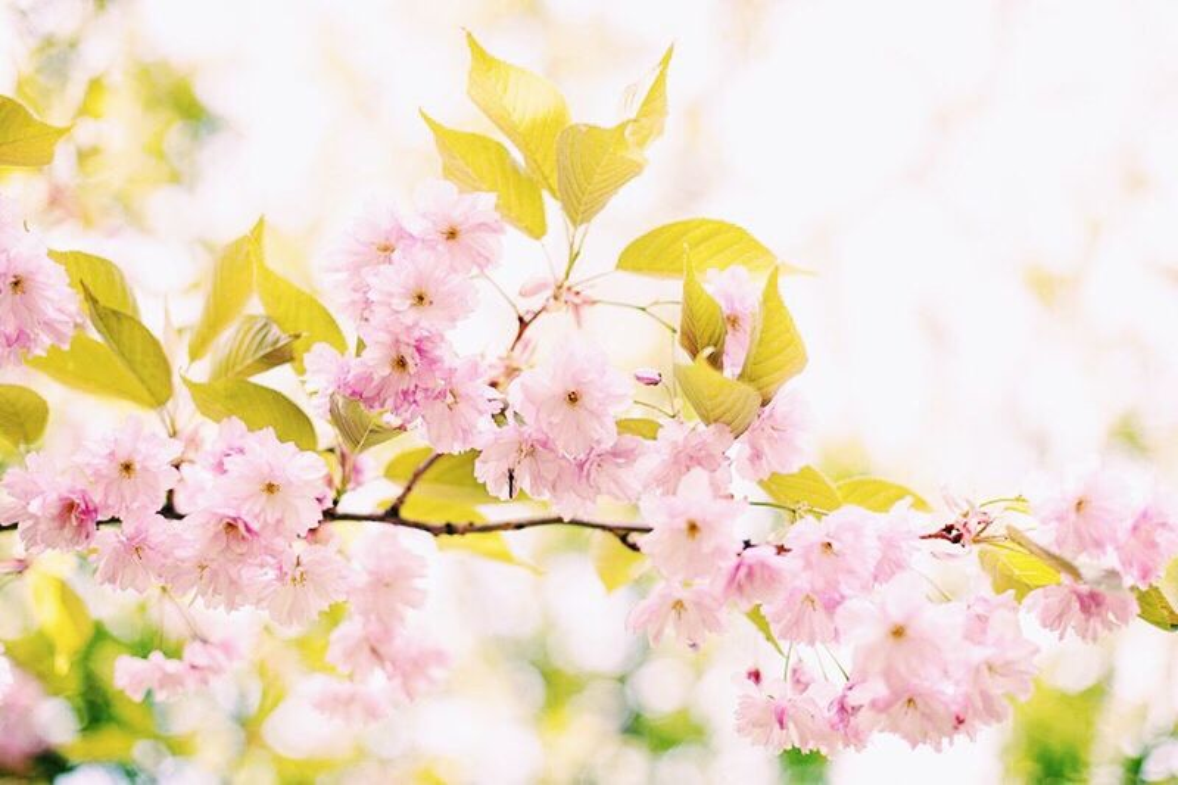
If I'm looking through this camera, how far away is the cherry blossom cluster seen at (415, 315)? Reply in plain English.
The depth of the cherry blossom cluster seen at (415, 315) is 54.3 centimetres.
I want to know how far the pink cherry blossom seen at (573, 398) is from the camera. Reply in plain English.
The pink cherry blossom seen at (573, 398) sits 55.2 centimetres from the camera.
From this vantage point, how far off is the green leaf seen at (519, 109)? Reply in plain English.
In this image, the depth of the green leaf seen at (519, 109) is roughly 59.7 centimetres.
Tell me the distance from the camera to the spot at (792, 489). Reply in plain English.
From where the picture was taken, the spot at (792, 489) is about 59.8 centimetres away.
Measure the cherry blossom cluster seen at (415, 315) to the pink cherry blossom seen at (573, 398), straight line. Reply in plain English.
distance from the cherry blossom cluster seen at (415, 315) to the pink cherry blossom seen at (573, 398) is roughly 5.7 centimetres
